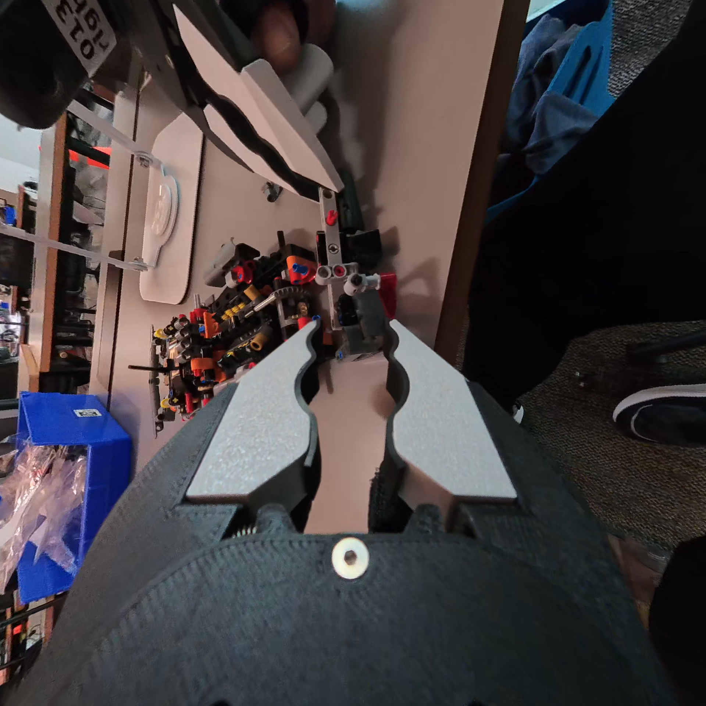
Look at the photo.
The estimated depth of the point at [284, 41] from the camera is 14 centimetres.
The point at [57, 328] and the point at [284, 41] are 191 centimetres apart.
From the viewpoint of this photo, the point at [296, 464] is 7 centimetres away.
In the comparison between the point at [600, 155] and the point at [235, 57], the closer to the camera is the point at [235, 57].
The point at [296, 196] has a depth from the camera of 22 centimetres.
